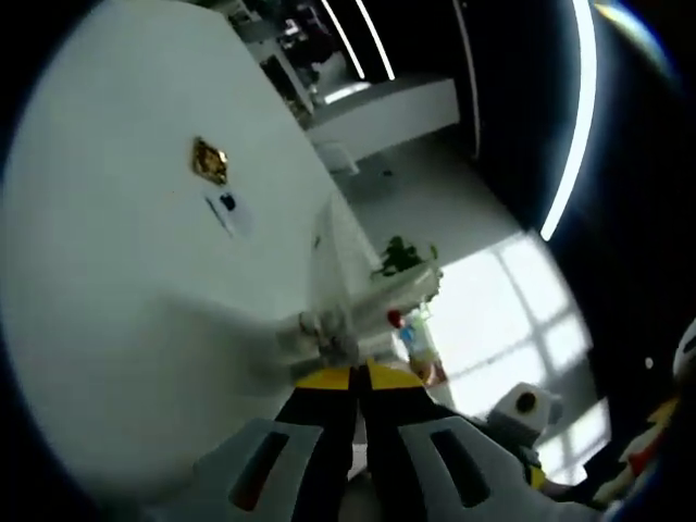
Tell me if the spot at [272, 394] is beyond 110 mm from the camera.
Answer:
Yes.
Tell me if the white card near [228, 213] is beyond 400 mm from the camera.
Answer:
No.
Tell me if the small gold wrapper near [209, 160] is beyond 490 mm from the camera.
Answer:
No.
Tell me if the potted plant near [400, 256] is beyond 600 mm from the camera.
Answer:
Yes.
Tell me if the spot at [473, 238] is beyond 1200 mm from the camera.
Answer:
Yes.
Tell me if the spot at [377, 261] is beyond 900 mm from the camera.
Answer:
Yes.
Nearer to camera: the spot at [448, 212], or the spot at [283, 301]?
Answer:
The spot at [283, 301].
